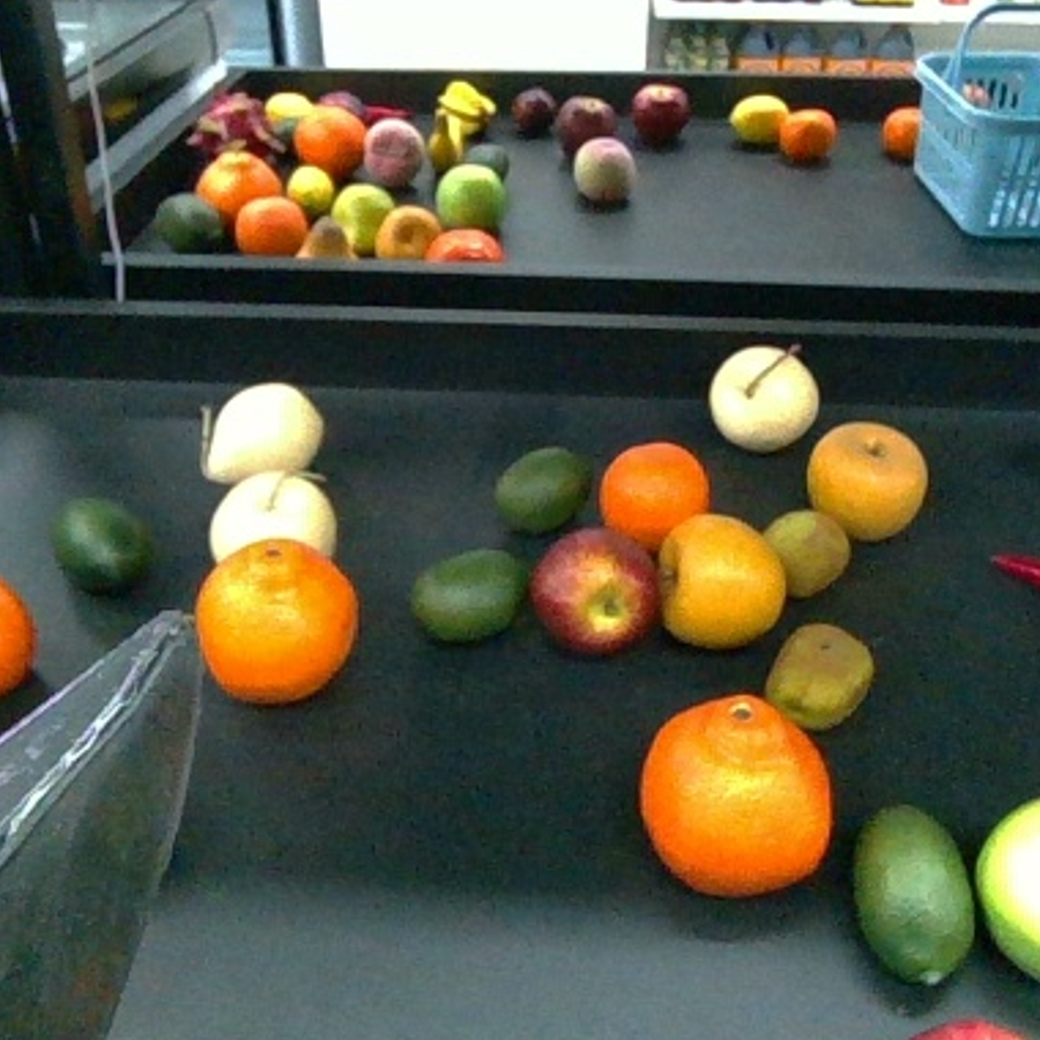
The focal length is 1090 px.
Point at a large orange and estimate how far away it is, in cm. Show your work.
Location: (732, 784)
Endpoints: (708, 701), (762, 891)
Size in pixels = √((762 − 708)² + (891 − 701)²) = 198 px
Actual size ≈ 9.3 cm
Depth = focal length × actual size / size in pixels = 1090 × 9.3 / 198 = 51.2 cm
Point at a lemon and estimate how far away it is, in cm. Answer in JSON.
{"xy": [756, 119], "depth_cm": 156.8}
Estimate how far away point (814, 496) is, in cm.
81.9
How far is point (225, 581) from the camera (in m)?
0.66
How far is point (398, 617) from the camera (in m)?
0.74
